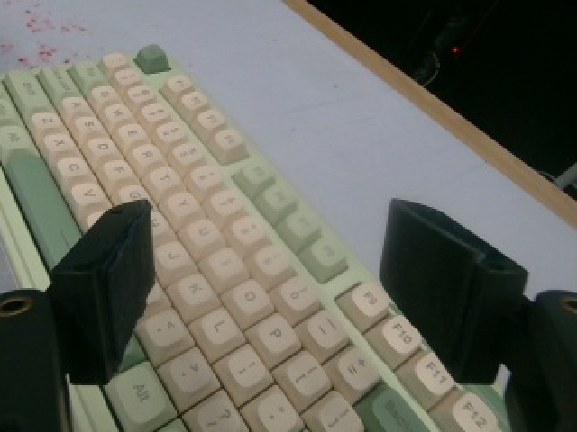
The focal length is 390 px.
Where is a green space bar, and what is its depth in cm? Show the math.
Location: (56, 233)
Edges: (24, 214), (59, 196)
Size in the image = √((59 − 24)² + (214 − 196)²) = 39 px
Real size ≈ 1.7 cm
Depth = focal length × real size ÷ size in the image = 390 × 1.7 ÷ 39 = 17.0 cm
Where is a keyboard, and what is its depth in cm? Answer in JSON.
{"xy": [276, 346], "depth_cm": 15.5}
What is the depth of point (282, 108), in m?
0.33
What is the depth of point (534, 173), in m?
0.40
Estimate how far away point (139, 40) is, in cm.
34.5
